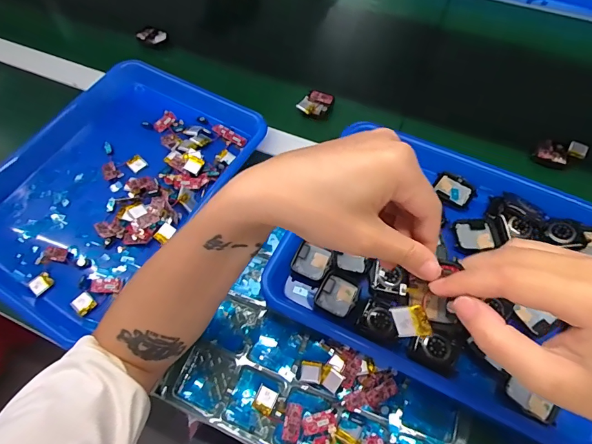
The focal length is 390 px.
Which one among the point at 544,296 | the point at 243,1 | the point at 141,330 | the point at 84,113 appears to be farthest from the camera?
the point at 243,1

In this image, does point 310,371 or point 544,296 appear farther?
point 310,371

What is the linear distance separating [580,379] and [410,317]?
0.08 meters

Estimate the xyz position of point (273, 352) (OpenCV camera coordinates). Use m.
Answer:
(-0.022, 0.126, 0.374)

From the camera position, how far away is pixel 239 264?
26.5 cm

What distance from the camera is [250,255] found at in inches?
10.28

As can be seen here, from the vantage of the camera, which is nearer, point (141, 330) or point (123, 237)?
point (141, 330)

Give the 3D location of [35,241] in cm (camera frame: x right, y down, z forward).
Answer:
(-29.8, 2.2, 43.8)

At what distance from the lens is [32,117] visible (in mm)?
859

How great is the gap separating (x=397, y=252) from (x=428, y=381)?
18.1 cm

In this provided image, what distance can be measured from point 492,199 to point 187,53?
1.518ft

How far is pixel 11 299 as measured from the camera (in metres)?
0.41

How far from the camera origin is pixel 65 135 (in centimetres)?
50.0

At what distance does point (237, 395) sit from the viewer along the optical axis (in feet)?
1.17

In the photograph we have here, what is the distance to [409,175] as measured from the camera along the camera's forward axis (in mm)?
205

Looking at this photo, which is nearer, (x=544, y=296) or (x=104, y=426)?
(x=544, y=296)

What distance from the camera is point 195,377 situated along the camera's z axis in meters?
0.37

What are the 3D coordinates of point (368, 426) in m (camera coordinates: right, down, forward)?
(0.063, 0.177, 0.339)

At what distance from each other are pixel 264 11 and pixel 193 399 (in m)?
1.45

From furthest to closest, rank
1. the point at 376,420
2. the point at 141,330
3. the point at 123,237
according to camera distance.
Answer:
the point at 123,237 → the point at 376,420 → the point at 141,330

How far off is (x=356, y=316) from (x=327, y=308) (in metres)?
0.03

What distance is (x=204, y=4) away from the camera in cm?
130.9

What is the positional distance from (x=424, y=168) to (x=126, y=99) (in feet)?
1.32
